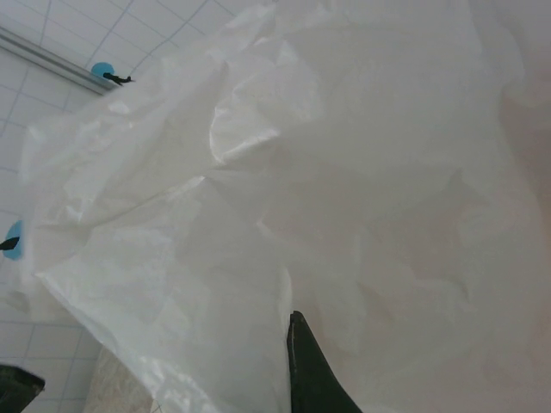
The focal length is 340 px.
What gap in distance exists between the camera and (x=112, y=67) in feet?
2.360

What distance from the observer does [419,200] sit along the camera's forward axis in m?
0.225

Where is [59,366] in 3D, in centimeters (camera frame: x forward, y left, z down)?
(68.4, 45.0, 32.9)

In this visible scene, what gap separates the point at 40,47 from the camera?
69.0 cm

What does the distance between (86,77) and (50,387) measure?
658mm

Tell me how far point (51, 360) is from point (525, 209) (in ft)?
2.736

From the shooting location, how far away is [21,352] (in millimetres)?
646

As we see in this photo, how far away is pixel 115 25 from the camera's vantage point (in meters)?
0.597

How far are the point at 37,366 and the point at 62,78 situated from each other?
0.603 m

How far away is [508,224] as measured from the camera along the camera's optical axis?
0.207 m

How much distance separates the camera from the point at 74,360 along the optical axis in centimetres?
70.2

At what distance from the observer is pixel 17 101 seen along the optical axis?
680 millimetres

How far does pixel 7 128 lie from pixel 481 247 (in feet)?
2.723

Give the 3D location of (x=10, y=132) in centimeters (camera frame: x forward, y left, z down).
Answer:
(66.9, 53.8, -15.1)

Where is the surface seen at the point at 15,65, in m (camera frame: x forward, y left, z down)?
(0.681, 0.537, -0.289)

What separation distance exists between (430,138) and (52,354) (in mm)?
802

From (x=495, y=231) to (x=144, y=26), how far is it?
62.9cm

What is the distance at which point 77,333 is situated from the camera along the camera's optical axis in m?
0.709
